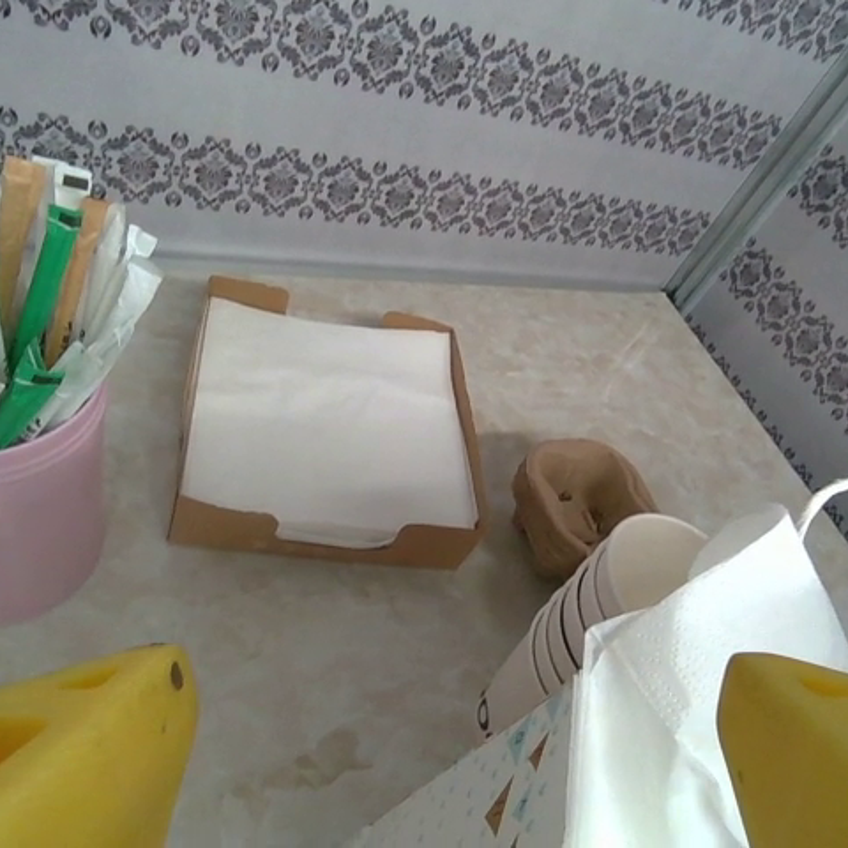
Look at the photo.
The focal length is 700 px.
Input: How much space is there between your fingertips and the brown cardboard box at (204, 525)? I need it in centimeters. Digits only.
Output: 37.4
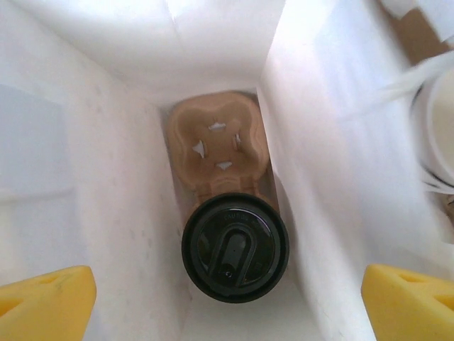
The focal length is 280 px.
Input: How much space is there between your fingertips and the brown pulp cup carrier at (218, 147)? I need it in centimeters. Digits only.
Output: 22.5
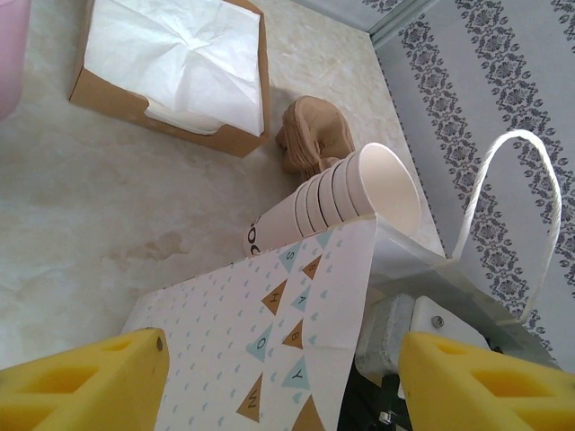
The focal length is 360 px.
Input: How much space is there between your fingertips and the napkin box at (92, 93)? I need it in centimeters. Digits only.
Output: 33.5
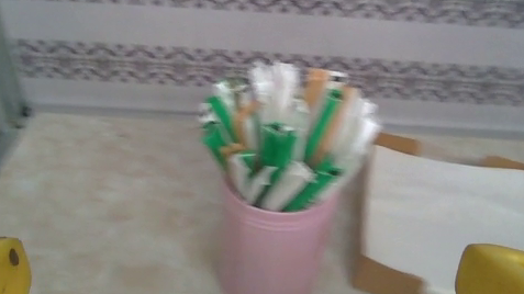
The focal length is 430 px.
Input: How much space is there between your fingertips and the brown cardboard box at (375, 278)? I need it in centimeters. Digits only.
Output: 39.3
